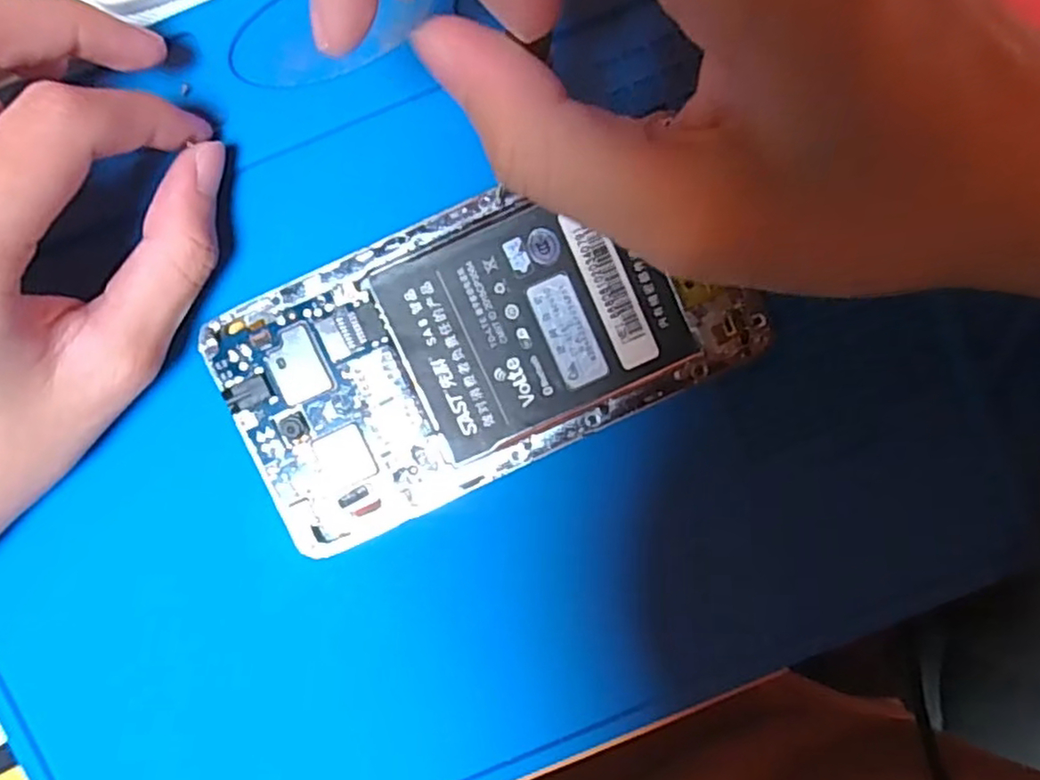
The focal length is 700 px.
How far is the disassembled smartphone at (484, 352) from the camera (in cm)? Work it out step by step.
Edges: (279, 516), (759, 294)
Physical size across the line of sight: about 14.3 cm
Size in pixels = sqrt((759 - 279)^2 + (516 - 294)^2) = 529 px
Distance = focal length * physical size / size in pixels = 700 * 14.3 / 529 = 18.9 cm
